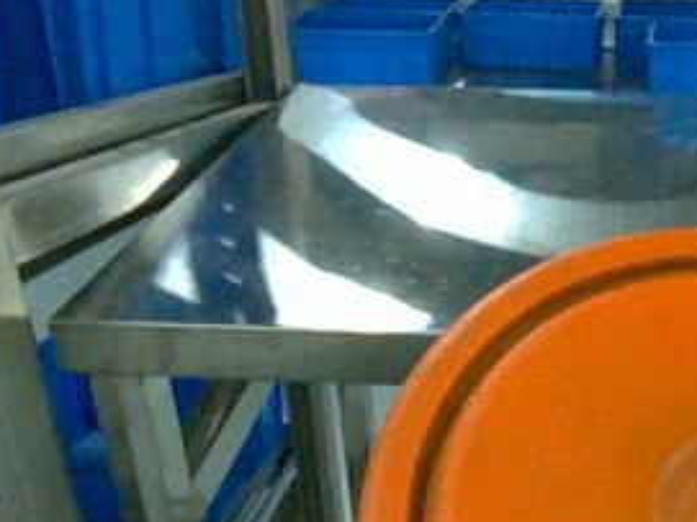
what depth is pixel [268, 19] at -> Around 115.7 centimeters
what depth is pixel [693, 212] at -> Around 82.0 centimeters
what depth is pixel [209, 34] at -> Around 119.9 centimeters
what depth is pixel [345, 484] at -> Around 139.5 centimeters
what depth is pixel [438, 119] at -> Around 109.0 centimeters
